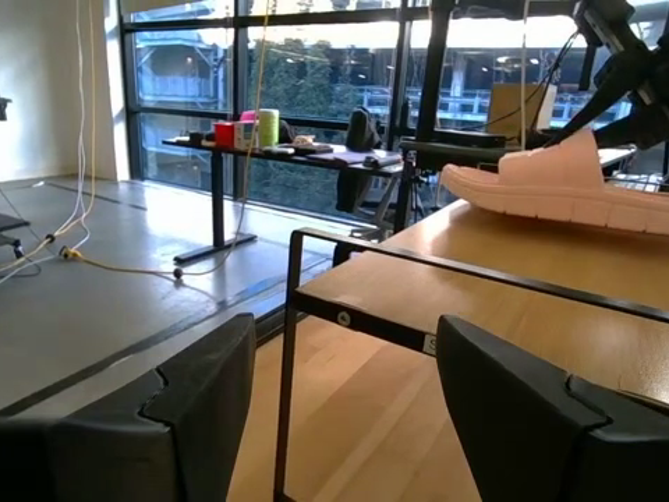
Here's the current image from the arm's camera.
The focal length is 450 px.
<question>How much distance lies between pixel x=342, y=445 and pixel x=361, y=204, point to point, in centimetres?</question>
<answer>280.2 cm</answer>
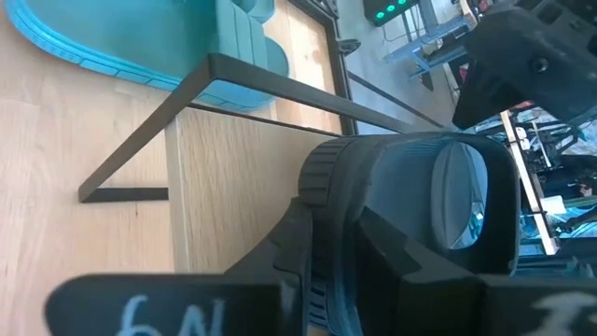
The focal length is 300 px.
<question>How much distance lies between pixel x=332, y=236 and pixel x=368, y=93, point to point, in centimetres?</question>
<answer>268.4 cm</answer>
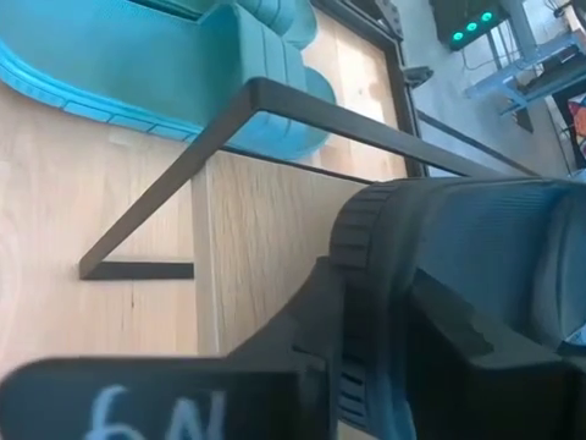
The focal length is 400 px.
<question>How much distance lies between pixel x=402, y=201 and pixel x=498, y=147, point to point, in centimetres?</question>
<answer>344.5 cm</answer>
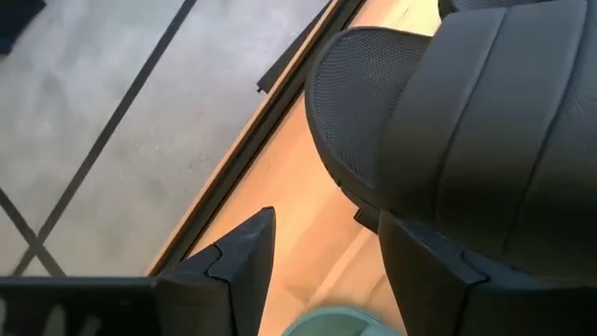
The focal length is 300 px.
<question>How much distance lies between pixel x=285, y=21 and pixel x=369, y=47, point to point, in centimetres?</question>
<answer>137.9 cm</answer>
